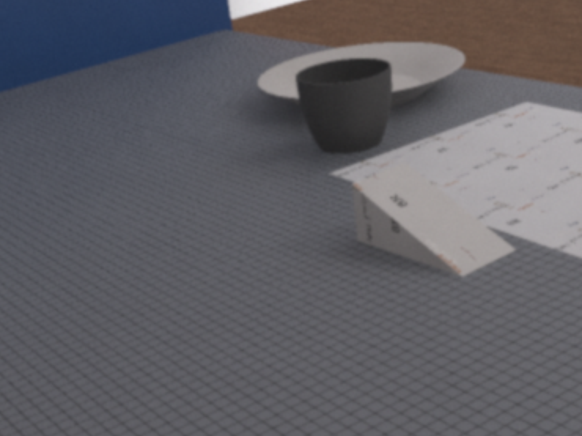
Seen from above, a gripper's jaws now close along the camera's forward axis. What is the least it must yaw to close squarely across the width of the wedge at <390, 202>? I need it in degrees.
51
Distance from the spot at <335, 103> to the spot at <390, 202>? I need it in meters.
0.182
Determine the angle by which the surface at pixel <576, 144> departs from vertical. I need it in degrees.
90
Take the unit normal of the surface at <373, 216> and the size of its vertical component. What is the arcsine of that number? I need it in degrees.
0
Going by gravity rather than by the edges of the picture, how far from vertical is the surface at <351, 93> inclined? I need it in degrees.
2
